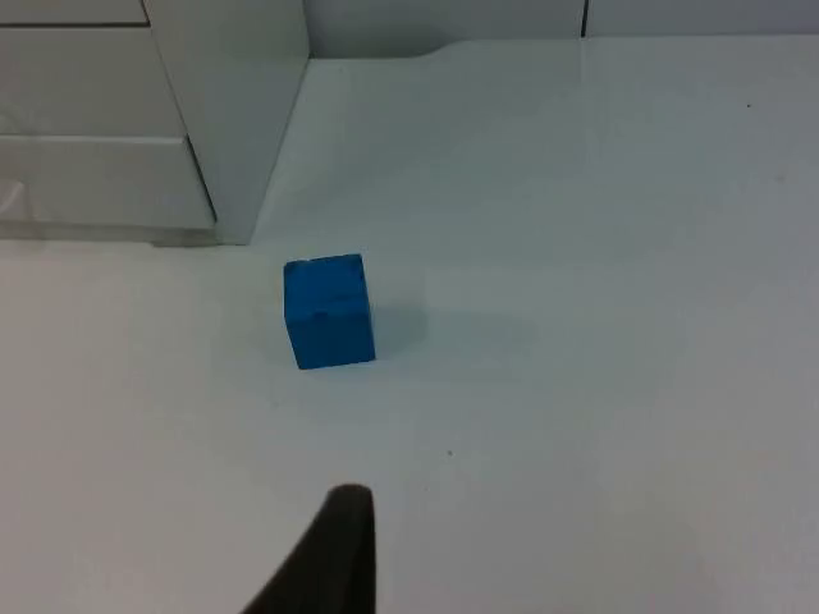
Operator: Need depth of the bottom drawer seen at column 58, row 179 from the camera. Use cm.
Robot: 51.8 centimetres.
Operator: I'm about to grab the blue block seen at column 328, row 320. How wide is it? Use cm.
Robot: 4.8 centimetres.
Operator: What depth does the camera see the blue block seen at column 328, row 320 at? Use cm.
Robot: 45.7 centimetres.
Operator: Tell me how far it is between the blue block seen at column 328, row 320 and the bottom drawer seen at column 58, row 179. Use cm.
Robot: 21.4 centimetres.
